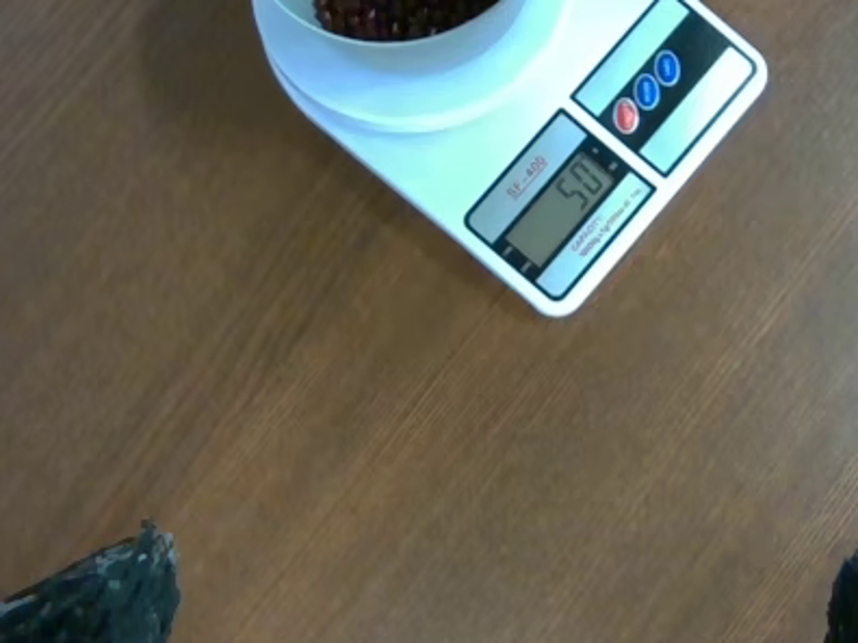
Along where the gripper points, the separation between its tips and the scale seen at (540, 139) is 25 cm.
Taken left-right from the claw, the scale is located 1 cm to the right.
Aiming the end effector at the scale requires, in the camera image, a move up.
